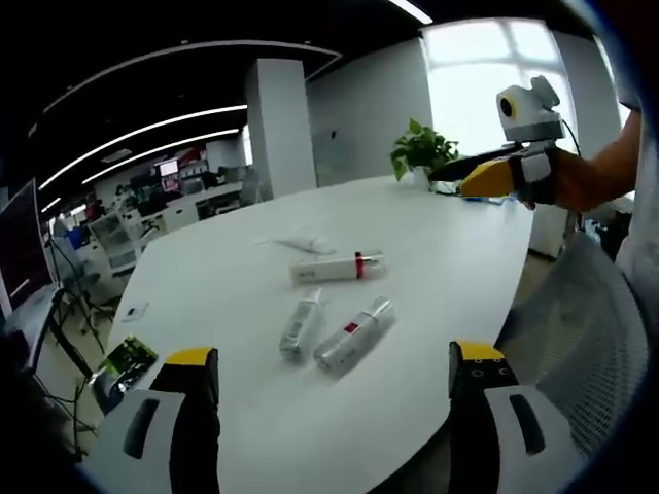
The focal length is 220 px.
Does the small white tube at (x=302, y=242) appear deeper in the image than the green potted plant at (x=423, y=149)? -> No.
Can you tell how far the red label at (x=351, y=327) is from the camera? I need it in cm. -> 23.8 cm.
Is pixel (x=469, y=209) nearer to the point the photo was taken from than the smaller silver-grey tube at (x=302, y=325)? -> No.
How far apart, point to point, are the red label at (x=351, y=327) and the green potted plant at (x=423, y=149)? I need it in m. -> approx 1.005 m
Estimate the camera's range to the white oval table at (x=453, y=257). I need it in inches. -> It's about 15.9 in away.
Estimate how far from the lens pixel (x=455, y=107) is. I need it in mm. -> About 1706 mm from the camera.
